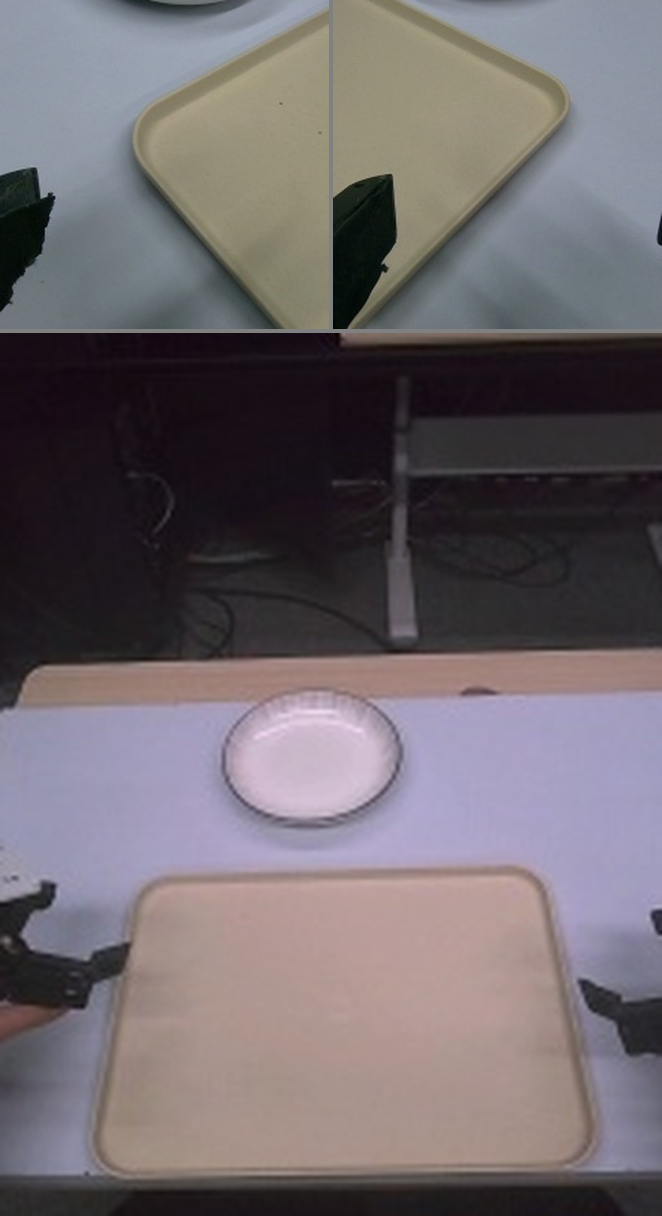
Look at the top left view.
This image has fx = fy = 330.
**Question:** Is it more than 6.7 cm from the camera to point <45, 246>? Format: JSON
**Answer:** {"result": true}

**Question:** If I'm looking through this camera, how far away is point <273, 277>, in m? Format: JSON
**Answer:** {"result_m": 0.154}

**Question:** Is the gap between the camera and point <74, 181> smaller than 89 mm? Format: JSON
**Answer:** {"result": false}

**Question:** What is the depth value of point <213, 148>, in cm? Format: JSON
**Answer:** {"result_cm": 19.2}

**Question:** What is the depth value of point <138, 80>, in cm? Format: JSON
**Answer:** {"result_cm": 22.5}

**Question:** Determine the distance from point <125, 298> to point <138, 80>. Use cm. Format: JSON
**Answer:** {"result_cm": 14.1}

